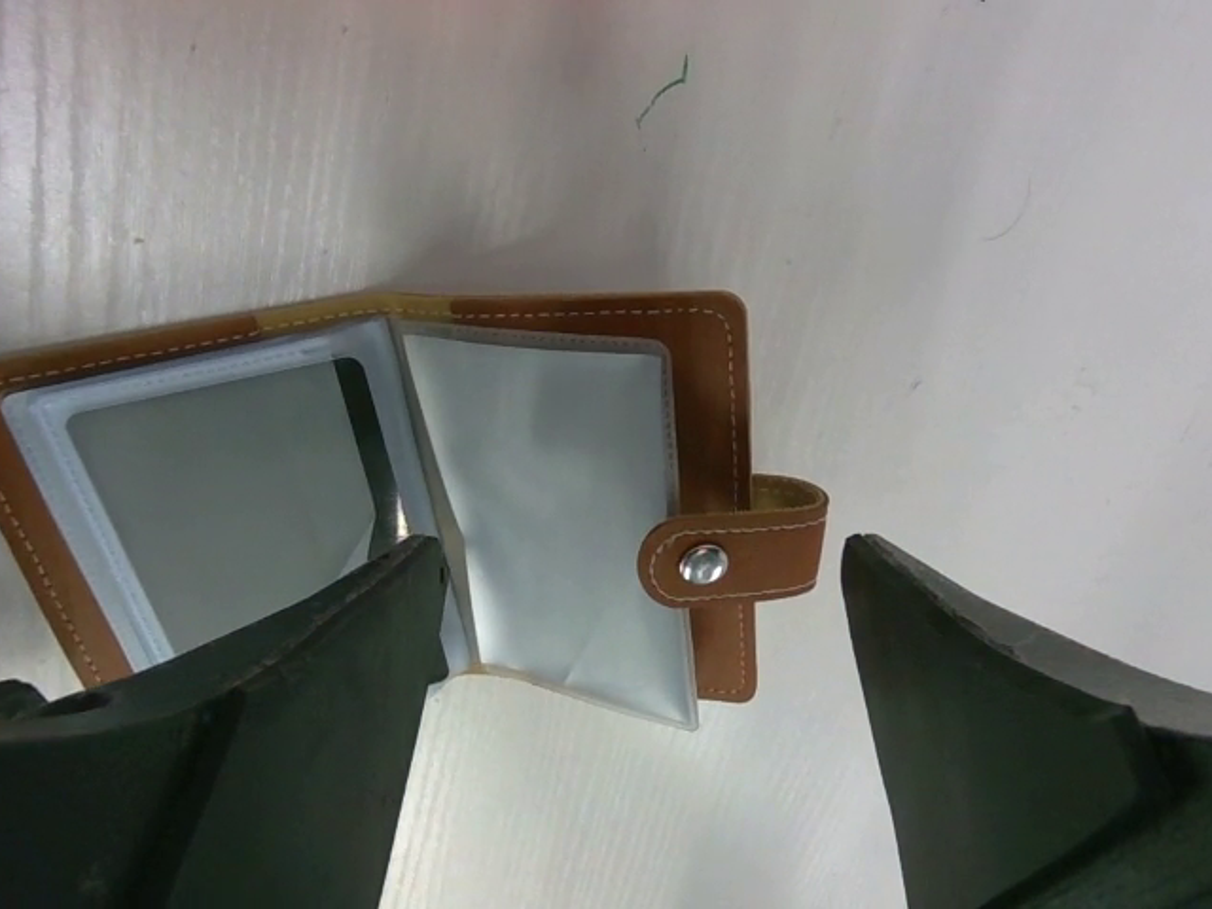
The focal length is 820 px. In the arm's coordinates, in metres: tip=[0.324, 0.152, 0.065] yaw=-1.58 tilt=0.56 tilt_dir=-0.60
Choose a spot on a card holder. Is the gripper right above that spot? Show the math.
Card holder: at (750, 516)
Where the gripper would land: (616, 511)
Offset right in the image ~ 0.023 m
Offset up in the image ~ 0.001 m
Image right, in the arm's axes = (cos(yaw), sin(yaw)) = (cos(-1.58), sin(-1.58)) = (-0.009, -1.000)
Image up, in the arm's axes = (-sin(yaw), cos(yaw)) = (1.000, -0.009)
Move = offset right * image right + offset up * image up = 0.023 * (-0.009, -1.000) + 0.001 * (1.000, -0.009) = (0.001, -0.023) m
Goal = tip + move = (0.324, 0.152) + (0.001, -0.023) = (0.325, 0.129) m
Distance to move = sqrt(0.001**2 + (-0.023)**2) = 0.023 m
Lined up (within 0.02 m)? 0.023 >= 0.02, so no
